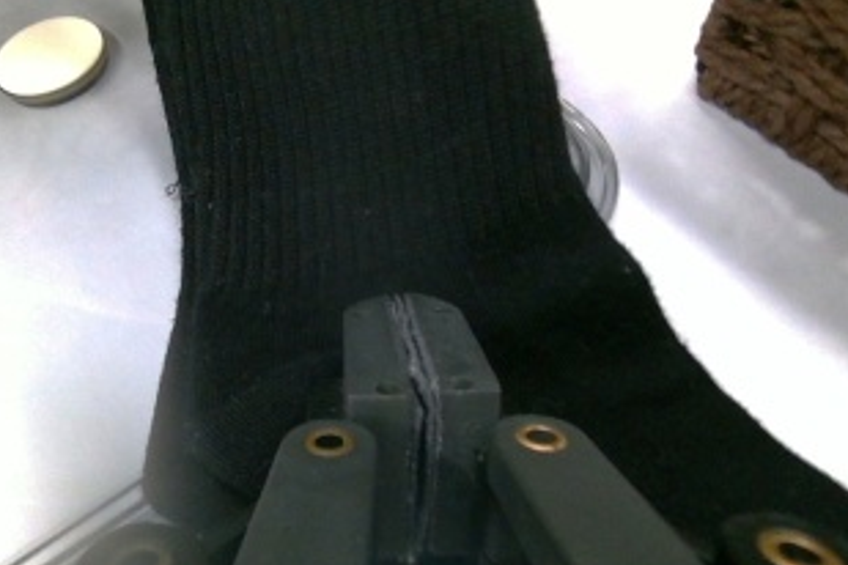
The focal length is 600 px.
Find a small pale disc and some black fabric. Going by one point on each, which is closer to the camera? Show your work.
Small pale disc: at (53, 56), depth ≈ 18.4 cm
Black fabric: at (380, 179), depth ≈ 10.2 cm
Comparison: 10.2 < 18.4
Closer to the camera: black fabric
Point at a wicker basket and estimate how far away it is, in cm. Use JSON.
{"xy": [813, 47], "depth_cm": 12.4}
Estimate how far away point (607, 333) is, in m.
0.10
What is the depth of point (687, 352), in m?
0.10
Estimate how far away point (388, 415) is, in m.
0.07
